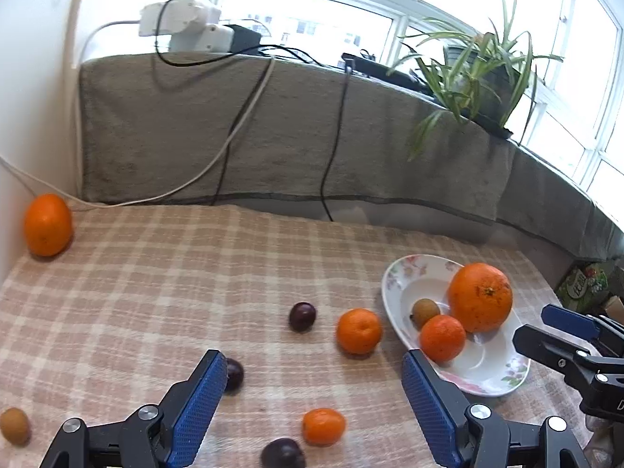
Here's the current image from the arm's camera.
Question: how wide the mandarin is?
Answer: about 3.8 centimetres

Question: Which is further into the scene, the small orange fruit or the grey cloth-covered sill?
Answer: the grey cloth-covered sill

Question: Tell me the distance between the mandarin at x=359, y=330 and the small orange fruit at x=323, y=427.
Answer: about 8.1 centimetres

